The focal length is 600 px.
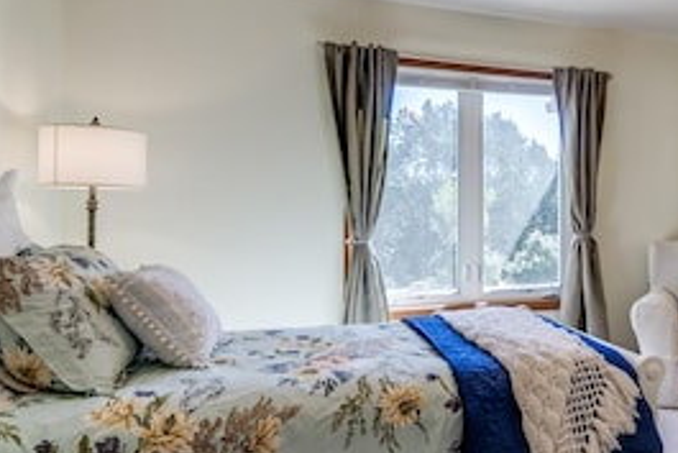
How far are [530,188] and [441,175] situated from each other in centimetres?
63

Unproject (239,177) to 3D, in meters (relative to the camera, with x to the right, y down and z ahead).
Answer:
(-0.48, -0.28, 3.55)

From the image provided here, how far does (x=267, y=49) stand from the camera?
3.54 m

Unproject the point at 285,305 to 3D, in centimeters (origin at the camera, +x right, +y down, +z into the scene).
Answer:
(-24, 44, 361)

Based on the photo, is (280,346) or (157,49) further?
(157,49)

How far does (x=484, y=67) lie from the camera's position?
12.0 ft

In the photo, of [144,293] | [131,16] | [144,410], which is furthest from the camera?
[131,16]

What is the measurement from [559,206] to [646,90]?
3.48 feet

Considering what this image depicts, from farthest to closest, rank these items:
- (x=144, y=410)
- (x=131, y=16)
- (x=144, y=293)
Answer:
(x=131, y=16) → (x=144, y=293) → (x=144, y=410)

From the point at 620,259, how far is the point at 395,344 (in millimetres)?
2457

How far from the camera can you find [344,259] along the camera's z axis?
363 cm

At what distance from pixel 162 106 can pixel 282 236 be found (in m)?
0.91

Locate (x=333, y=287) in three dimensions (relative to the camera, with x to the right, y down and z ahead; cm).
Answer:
(2, 35, 363)

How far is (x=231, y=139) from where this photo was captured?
11.6 ft

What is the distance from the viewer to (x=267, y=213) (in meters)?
3.59

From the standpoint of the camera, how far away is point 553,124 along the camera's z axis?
12.5 feet

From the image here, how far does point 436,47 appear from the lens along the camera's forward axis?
11.9 feet

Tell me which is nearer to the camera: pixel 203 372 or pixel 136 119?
pixel 203 372

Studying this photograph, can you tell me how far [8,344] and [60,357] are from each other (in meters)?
0.13

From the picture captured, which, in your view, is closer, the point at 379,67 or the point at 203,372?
the point at 203,372

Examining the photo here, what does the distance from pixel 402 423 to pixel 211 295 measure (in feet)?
6.83

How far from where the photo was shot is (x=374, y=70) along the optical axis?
11.4 feet

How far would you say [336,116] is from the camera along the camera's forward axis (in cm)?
353
